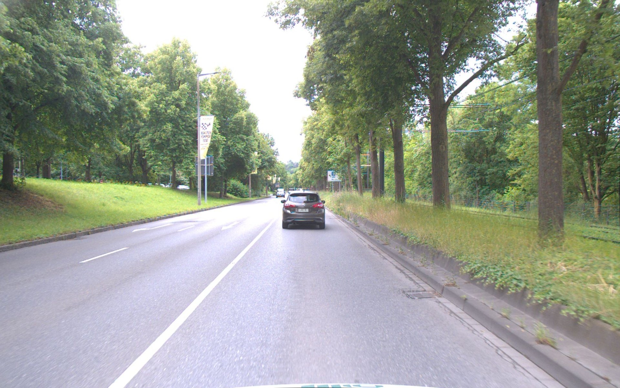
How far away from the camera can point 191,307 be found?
685 centimetres

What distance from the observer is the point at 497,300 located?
21.9 ft

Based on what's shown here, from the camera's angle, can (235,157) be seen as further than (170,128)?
Yes

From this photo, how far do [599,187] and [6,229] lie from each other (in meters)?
31.3

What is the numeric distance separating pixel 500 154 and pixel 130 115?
3792 centimetres

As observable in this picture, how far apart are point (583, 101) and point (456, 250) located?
2578cm

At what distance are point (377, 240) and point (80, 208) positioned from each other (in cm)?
1854

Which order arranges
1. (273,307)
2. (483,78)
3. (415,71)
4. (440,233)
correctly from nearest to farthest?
(273,307) < (440,233) < (483,78) < (415,71)

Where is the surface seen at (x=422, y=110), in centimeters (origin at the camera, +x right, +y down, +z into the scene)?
(403, -287, 1961)

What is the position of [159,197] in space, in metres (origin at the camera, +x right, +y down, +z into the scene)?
(-13.50, 0.56, 45.13)

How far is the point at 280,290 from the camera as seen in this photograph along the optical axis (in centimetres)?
817

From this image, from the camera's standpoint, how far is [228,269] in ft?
33.7

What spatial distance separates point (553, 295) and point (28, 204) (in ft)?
82.1

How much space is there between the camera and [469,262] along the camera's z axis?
27.7 ft

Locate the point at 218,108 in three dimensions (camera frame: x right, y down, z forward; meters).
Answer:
(-12.79, -10.43, 69.26)

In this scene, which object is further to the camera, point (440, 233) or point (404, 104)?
point (404, 104)

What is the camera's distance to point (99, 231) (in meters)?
20.4

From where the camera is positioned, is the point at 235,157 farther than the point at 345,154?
Yes

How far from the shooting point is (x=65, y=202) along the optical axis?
91.0 ft

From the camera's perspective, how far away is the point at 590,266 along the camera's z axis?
276 inches

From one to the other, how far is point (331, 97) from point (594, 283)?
62.0ft

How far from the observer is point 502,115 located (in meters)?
55.0

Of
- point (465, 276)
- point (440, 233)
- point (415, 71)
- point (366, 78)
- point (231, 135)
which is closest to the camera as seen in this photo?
point (465, 276)
